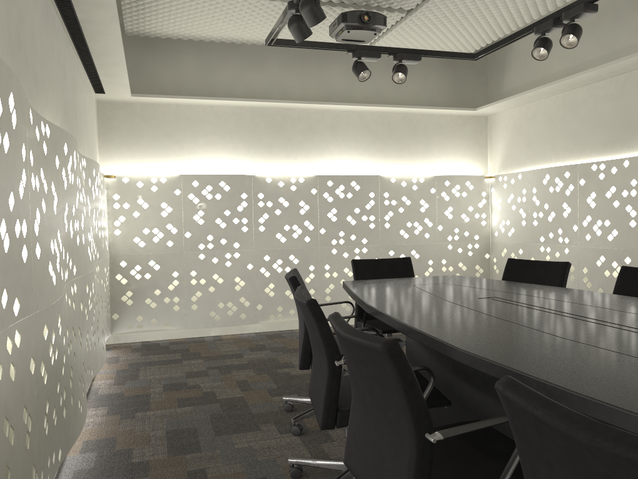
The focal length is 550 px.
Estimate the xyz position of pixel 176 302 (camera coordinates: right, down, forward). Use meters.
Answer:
(-1.20, 0.53, 4.67)

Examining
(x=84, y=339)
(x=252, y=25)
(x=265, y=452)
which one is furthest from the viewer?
(x=252, y=25)

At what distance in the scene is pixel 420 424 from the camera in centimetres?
122

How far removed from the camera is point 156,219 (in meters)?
4.60

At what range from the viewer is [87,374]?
9.96 ft

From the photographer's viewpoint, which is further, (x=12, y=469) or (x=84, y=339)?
(x=84, y=339)

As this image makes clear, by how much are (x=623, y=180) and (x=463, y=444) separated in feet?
10.4

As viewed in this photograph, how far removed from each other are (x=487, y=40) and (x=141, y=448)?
4.07m

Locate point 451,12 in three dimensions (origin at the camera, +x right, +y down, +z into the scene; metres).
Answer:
(0.97, -1.65, 4.04)

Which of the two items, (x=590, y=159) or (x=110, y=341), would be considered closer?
(x=590, y=159)

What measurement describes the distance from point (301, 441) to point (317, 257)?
258 centimetres

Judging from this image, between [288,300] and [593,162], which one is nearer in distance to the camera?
[593,162]

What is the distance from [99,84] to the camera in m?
4.02

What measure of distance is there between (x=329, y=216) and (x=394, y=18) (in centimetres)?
184

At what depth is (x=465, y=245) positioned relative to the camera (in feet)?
18.0

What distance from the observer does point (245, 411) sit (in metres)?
2.97

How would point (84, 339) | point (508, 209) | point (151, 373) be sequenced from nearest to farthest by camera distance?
point (84, 339)
point (151, 373)
point (508, 209)

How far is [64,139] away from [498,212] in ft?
13.7

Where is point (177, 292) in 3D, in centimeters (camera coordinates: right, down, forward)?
(-119, 45, 467)

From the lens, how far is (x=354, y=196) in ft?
16.7

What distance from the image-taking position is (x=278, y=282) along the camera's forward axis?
4917mm

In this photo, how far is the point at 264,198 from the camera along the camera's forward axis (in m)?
4.87

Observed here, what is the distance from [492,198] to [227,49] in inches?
114
